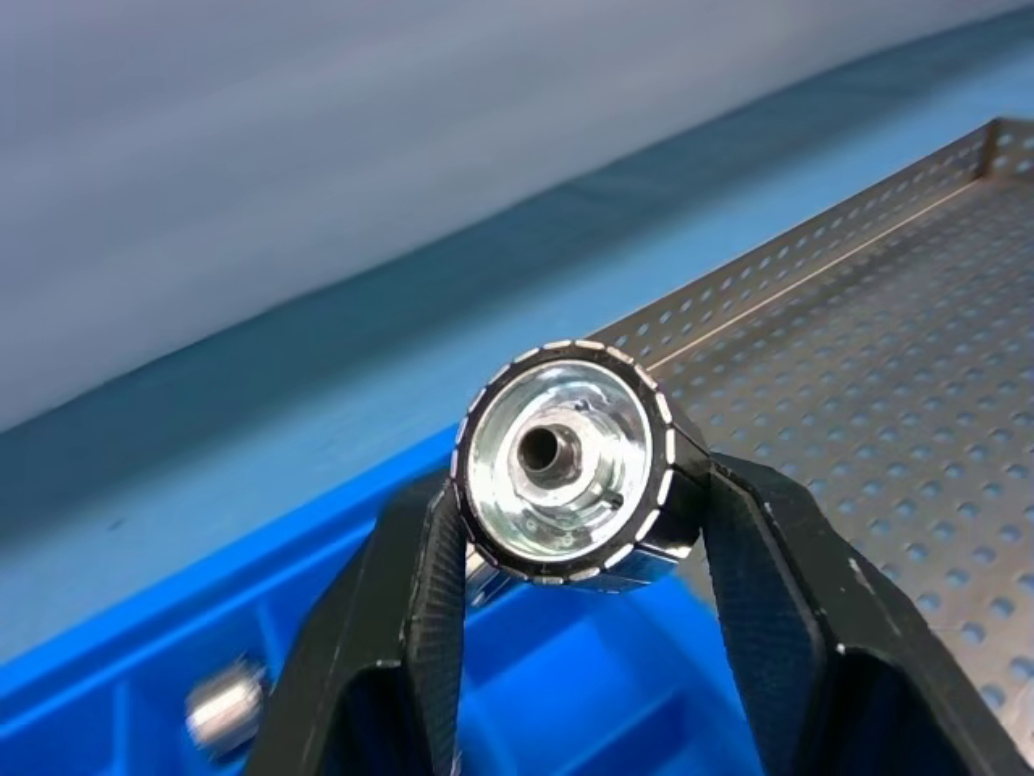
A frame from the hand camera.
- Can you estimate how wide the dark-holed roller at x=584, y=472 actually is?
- 4.1 cm
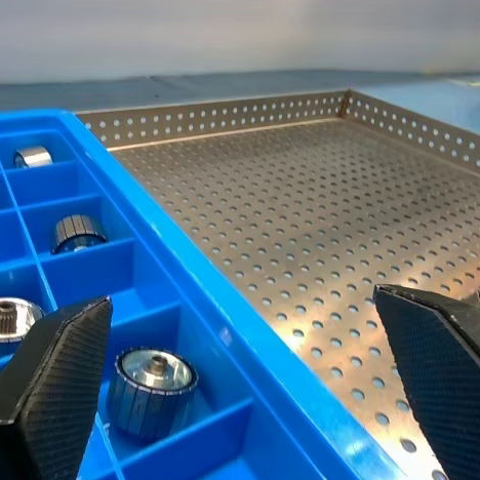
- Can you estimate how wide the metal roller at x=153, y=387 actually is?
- 3.5 cm
